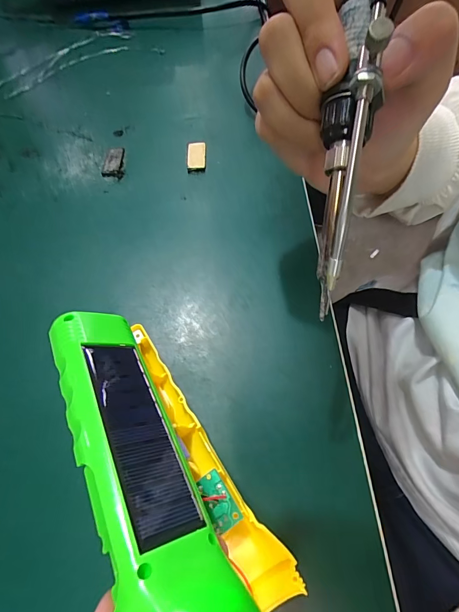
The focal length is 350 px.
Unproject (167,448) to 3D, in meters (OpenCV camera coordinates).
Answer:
(-0.027, 0.061, 0.148)

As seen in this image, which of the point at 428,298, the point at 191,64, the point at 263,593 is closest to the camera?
the point at 263,593

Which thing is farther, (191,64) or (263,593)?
(191,64)

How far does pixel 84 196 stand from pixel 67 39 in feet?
0.75

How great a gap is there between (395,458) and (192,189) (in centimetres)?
27.9

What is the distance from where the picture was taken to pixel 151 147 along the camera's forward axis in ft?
1.02

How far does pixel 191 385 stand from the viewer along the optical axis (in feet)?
0.71

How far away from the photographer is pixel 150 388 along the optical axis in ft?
0.55

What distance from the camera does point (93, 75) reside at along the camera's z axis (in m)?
0.35

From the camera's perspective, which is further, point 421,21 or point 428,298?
point 428,298

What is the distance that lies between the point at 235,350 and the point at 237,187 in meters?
0.14

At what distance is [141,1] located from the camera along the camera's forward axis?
0.38 metres

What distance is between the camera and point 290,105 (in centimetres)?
14.6

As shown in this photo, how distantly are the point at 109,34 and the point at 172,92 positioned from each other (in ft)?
0.39

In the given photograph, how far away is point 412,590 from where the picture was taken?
10.69 inches

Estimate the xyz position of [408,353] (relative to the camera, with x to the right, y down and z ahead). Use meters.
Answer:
(0.151, 0.040, 0.292)

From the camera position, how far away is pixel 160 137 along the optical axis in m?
0.32

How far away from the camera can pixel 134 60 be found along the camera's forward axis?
1.181 feet

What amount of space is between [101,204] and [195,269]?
0.10 meters

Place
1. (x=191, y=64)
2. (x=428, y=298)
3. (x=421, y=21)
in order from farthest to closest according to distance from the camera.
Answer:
(x=191, y=64)
(x=428, y=298)
(x=421, y=21)

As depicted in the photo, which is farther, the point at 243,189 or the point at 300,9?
the point at 243,189

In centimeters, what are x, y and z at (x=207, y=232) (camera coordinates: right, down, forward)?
(-1.7, -5.7, 27.0)

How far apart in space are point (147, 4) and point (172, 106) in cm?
14.6
